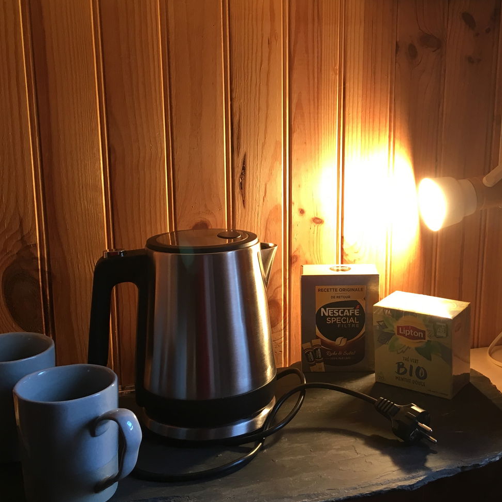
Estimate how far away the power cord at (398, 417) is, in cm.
74.9
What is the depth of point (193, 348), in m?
0.68
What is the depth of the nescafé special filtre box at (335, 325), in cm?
91.4
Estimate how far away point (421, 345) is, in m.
0.83
